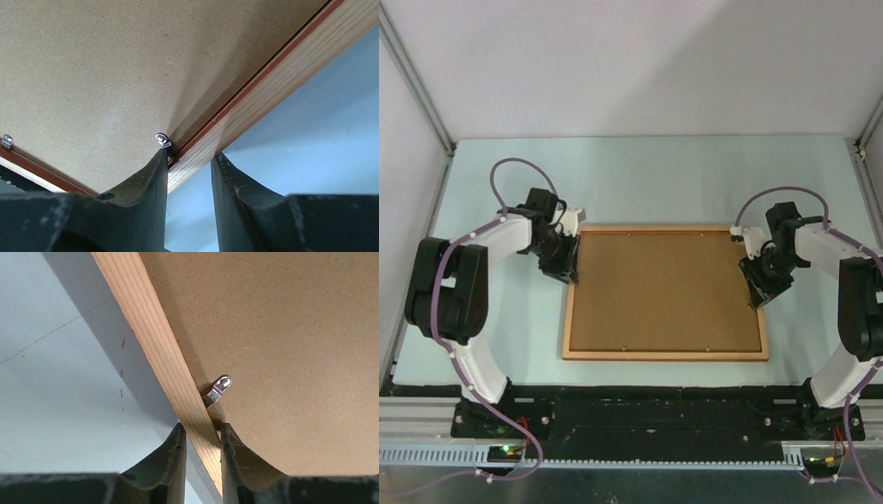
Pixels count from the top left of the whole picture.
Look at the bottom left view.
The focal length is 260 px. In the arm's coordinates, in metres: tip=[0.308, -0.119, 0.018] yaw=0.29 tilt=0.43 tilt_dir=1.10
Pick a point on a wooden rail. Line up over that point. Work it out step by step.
Wooden rail: at (156, 342)
Spot straight below the gripper: (205, 429)
Error right in the image ≈ -0.022 m
Error up in the image ≈ 0.057 m
Image right, in the arm's axes = (cos(yaw), sin(yaw)) = (cos(0.29), sin(0.29)) = (0.958, 0.286)
Image up, in the arm's axes = (-sin(yaw), cos(yaw)) = (-0.286, 0.958)
Move = error right * image right + error up * image up = -0.022 * (0.958, 0.286) + 0.057 * (-0.286, 0.958) = (-0.037, 0.048) m
Target = tip + move = (0.308, -0.119) + (-0.037, 0.048) = (0.271, -0.071) m
Length of the move = sqrt((-0.037)^2 + 0.048^2) = 0.061 m
Already lined up (within 0.02 m)? 0.061 >= 0.02, so no
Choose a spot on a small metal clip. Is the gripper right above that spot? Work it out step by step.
Small metal clip: at (220, 387)
Spot straight below the gripper: (205, 429)
Error right in the image ≈ 0.009 m
Error up in the image ≈ 0.026 m
Image right, in the arm's axes = (cos(yaw), sin(yaw)) = (cos(0.29), sin(0.29)) = (0.958, 0.286)
Image up, in the arm's axes = (-sin(yaw), cos(yaw)) = (-0.286, 0.958)
Move = error right * image right + error up * image up = 0.009 * (0.958, 0.286) + 0.026 * (-0.286, 0.958) = (0.001, 0.027) m
Target = tip + move = (0.308, -0.119) + (0.001, 0.027) = (0.309, -0.092) m
Length of the move = sqrt(0.001^2 + 0.027^2) = 0.027 m
Lined up (within 0.02 m)? 0.027 >= 0.02, so no
